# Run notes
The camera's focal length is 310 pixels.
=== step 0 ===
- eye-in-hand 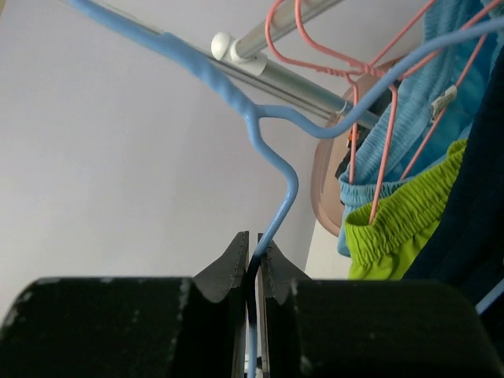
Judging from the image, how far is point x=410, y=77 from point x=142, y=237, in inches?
27.4 inches
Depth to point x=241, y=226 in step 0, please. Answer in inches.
35.5 inches
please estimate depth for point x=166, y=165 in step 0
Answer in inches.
31.3 inches
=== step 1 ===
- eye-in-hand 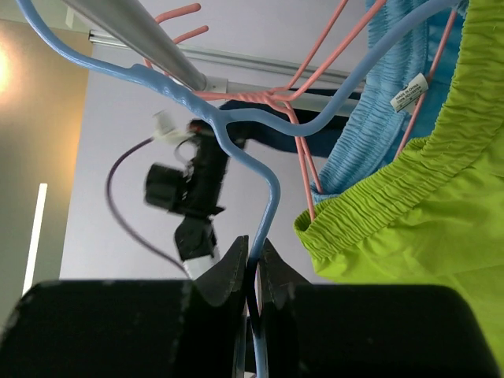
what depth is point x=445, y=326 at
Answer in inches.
1.2 inches
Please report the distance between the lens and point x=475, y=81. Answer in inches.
6.3 inches
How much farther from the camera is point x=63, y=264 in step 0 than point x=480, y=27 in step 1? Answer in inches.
21.7 inches
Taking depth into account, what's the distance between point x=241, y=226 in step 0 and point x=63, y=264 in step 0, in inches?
18.0 inches
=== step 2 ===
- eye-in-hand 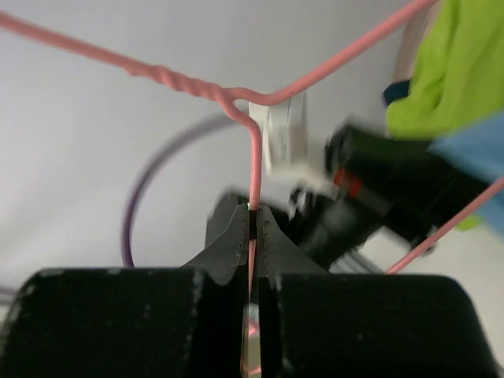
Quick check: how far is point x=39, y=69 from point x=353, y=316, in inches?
28.2 inches
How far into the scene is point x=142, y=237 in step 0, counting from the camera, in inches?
30.7 inches
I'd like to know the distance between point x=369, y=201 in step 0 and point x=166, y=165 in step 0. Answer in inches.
23.6 inches
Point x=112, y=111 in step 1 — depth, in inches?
32.1 inches
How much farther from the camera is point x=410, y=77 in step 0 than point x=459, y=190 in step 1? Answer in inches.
3.8 inches
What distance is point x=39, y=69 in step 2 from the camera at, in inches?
22.4 inches
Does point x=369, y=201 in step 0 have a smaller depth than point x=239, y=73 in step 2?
yes
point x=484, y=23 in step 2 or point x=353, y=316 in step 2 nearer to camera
point x=353, y=316 in step 2
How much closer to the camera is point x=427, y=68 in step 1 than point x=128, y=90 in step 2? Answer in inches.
14.8 inches
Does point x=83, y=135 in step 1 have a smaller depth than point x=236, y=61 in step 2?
no
